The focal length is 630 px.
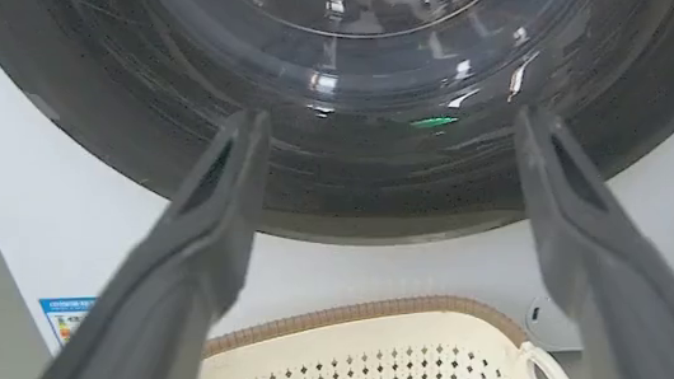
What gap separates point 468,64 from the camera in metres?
0.424

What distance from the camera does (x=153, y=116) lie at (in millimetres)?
403

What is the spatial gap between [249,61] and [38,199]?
0.197m

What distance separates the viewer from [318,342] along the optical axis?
0.524 metres

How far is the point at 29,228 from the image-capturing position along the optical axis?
0.512 m

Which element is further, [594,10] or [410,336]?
[410,336]

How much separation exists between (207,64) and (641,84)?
0.280 metres

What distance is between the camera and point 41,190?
1.595 feet

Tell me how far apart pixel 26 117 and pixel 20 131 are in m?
0.013

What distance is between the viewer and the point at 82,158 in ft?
1.528

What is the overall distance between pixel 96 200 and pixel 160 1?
0.172 meters

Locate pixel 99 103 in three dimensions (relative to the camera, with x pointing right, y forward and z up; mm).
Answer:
(-147, 397, 54)

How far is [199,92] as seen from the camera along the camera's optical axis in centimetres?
40.8

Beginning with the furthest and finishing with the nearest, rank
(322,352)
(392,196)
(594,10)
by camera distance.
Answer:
(322,352)
(392,196)
(594,10)

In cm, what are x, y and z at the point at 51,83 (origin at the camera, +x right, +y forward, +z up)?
(-17.4, 38.9, 6.5)

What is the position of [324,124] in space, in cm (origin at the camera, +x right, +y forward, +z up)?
(-0.8, 42.5, 4.5)

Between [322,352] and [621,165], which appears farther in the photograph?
[322,352]

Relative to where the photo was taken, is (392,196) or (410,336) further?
(410,336)

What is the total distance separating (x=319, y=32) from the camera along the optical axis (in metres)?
0.427

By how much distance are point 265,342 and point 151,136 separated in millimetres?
195

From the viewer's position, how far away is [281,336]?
0.514m

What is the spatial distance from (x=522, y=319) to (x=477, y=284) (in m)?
0.067

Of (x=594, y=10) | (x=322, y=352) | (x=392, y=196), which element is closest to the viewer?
(x=594, y=10)
